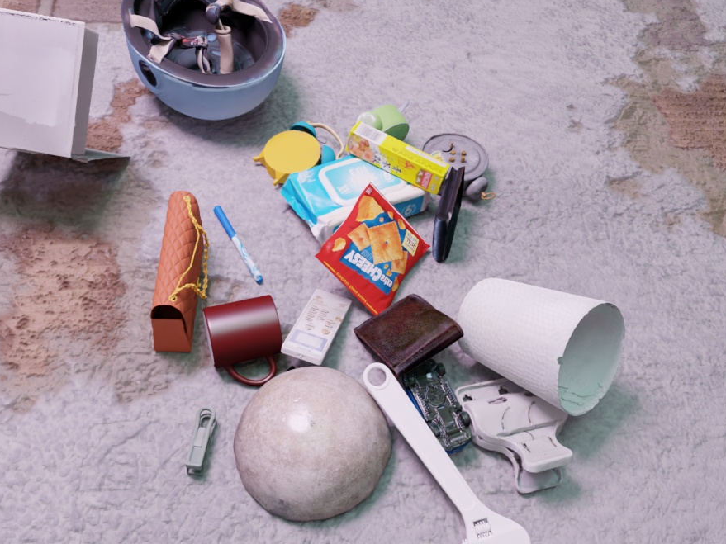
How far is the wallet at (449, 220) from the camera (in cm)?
106.2
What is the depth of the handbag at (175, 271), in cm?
94.0
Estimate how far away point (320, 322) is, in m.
0.939
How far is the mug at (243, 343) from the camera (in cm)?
91.6
